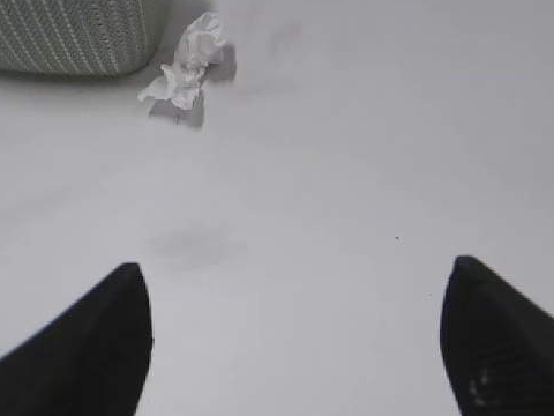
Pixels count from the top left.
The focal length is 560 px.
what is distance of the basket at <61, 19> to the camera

The camera is 0.404m from the basket at <61, 19>.

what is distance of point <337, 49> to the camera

The camera is 0.486m from point <337, 49>.

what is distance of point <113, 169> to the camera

The camera is 0.420m from point <113, 169>.

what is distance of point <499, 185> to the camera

The camera is 0.395m from point <499, 185>.

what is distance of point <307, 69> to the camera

The camera is 0.472m from point <307, 69>.

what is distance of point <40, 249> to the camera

The camera is 0.383m from point <40, 249>.

